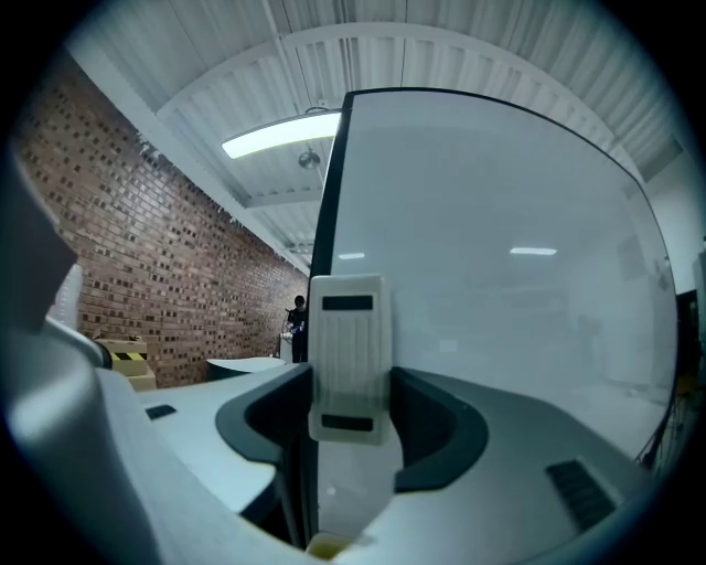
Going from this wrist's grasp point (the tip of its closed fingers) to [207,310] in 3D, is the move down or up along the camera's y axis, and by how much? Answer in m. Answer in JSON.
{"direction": "down", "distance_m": 0.333}

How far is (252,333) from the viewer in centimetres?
246.8

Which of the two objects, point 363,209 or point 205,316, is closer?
point 363,209

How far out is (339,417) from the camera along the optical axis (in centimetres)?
8.9

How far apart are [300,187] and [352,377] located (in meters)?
2.519

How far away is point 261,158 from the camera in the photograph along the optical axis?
1.584 m

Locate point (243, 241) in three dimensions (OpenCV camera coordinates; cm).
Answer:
(-162.6, -57.0, 224.4)

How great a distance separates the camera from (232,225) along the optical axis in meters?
1.982

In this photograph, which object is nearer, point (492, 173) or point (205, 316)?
point (492, 173)

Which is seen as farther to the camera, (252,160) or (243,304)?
(243,304)

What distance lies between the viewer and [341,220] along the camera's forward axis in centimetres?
15.7

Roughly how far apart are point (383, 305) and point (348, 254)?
2.60 inches

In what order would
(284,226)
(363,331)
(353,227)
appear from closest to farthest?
(363,331) → (353,227) → (284,226)

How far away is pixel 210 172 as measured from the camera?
1591mm

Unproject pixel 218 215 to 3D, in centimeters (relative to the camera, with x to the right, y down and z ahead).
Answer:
(-167.1, -80.1, 172.1)

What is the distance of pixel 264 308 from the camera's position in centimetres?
283.6

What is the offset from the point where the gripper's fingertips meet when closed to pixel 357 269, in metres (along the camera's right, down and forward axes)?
(0.013, -0.061, 0.037)

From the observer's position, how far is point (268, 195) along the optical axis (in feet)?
7.279

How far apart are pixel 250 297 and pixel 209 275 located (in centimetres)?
90.1

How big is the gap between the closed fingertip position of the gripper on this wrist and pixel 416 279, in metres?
0.089

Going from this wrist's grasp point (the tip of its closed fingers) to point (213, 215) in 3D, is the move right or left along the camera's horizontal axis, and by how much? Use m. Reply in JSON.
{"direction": "left", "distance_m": 1.678}

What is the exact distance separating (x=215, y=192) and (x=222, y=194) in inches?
4.56

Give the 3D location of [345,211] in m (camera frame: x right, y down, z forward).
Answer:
(-0.005, -0.067, 0.159)

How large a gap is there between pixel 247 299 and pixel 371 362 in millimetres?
2839

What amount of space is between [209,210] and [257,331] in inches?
80.30

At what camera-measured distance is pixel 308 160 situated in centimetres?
127.7

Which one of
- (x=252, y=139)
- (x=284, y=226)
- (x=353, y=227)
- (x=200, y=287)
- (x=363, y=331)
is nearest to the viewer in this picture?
(x=363, y=331)
